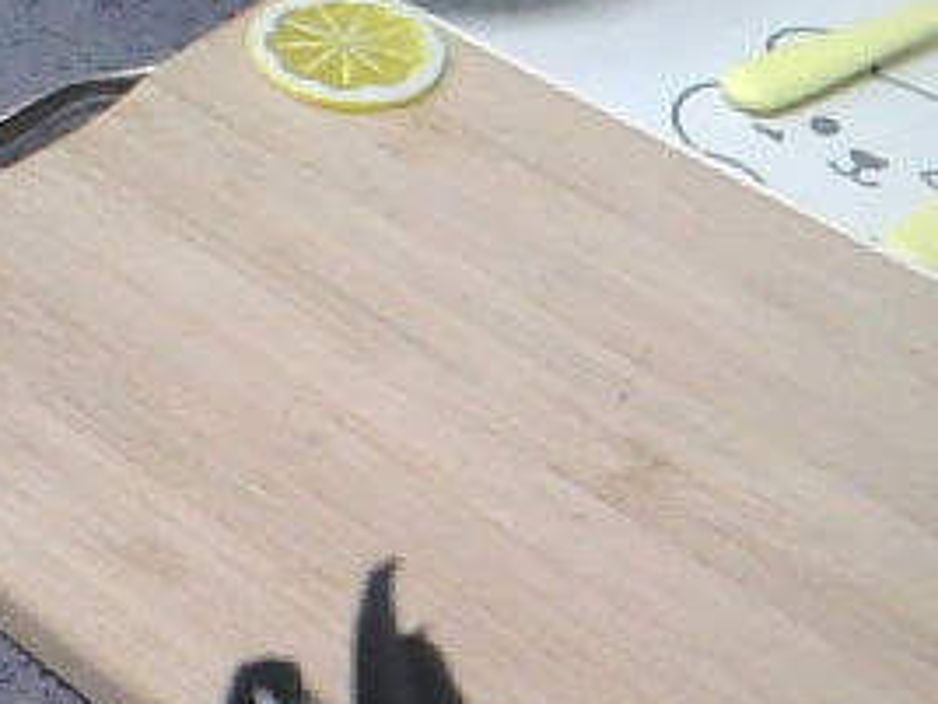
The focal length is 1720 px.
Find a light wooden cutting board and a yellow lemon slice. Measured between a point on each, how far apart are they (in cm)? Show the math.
Light wooden cutting board: pixel (894, 649), depth ≈ 36.9 cm
Yellow lemon slice: pixel (341, 47), depth ≈ 50.3 cm
Difference across the image ≈ 18.9 cm
Depth difference = 50.3 - 36.9 = 13.4 cm
Total distance = √(difference across the image² + depth difference²) = √(18.9² + 13.4²) = 23.2 cm
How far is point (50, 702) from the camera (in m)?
0.356
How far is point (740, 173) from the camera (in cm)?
50.7
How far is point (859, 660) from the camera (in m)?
0.366
